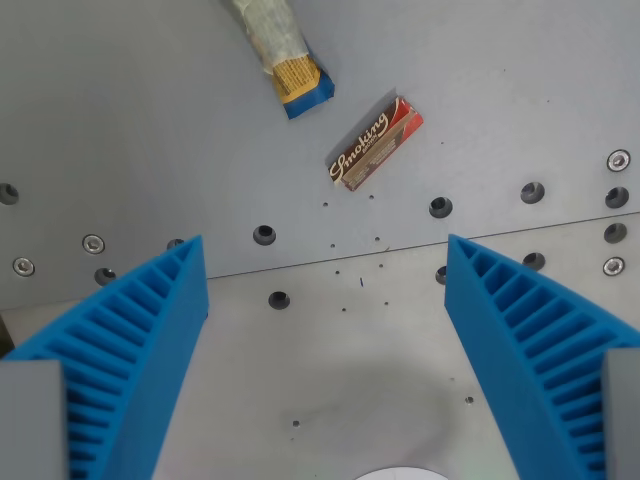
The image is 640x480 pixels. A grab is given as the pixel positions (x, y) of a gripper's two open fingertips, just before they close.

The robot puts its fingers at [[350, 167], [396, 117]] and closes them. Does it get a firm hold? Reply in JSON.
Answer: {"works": false, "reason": "too_narrow"}

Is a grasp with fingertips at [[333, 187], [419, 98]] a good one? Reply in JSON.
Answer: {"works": true}

